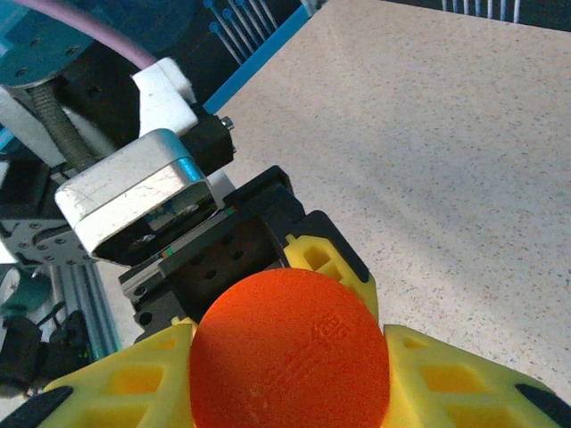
Are my finger tips less than 0.91 cm off from the orange cap?
[A] Yes [B] No
Answer: [B] No
